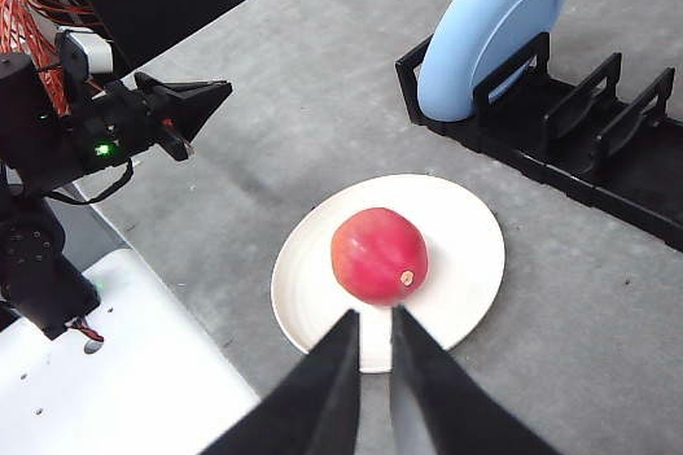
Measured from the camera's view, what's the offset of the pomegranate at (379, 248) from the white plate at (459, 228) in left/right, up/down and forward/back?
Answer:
Left: 71 mm, down: 10 mm, back: 66 mm.
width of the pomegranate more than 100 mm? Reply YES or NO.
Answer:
NO.
